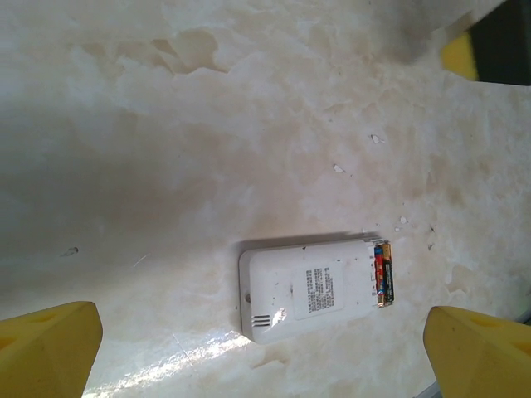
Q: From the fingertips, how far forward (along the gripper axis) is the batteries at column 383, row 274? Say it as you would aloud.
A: twelve centimetres
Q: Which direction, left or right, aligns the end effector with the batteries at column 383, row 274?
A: right
